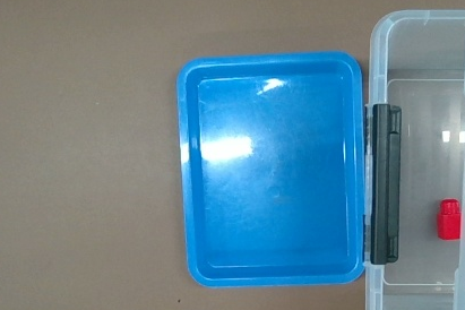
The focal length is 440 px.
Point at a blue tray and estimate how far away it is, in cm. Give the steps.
Position in the image: (270, 123)
Edge pixels: (268, 56), (278, 284)
Apparent size = √((278 − 268)² + (284 − 56)²) = 228 px
Physical size ≈ 32.8 cm
Depth = focal length × physical size ÷ apparent size = 440 × 32.8 ÷ 228 = 63.3 cm
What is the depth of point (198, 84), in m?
0.642
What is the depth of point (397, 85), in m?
0.642
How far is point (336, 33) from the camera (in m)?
0.636
